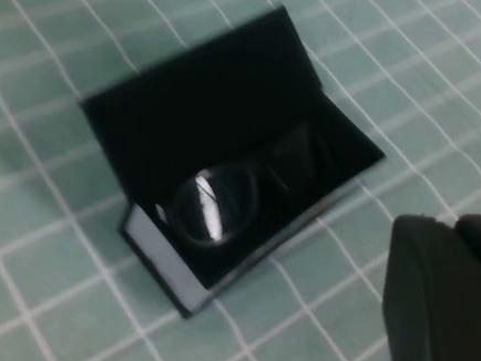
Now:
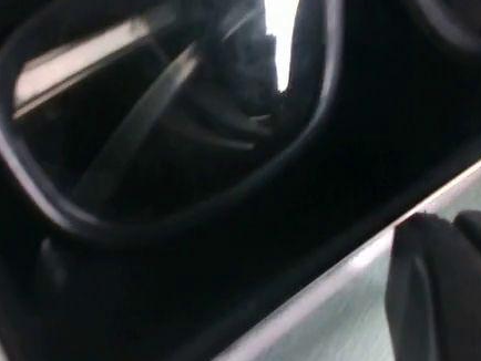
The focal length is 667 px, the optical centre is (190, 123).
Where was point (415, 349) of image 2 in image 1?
on the gripper
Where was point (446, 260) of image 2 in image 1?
on the gripper
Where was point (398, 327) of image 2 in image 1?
on the gripper
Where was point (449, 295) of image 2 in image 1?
on the gripper
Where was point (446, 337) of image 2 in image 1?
on the gripper
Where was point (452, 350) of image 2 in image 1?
on the gripper
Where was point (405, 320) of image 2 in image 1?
on the gripper
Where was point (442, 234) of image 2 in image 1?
on the gripper
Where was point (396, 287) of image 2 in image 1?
on the gripper
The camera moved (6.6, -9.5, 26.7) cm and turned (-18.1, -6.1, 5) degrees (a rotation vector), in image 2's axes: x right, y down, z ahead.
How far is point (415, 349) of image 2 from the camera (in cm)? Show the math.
Same point in image 1: it moves with the camera, so can't triangulate
Estimated depth: about 9.9 cm
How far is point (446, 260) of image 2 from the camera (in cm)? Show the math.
Same point in image 1: it moves with the camera, so can't triangulate
Estimated depth: about 9.4 cm
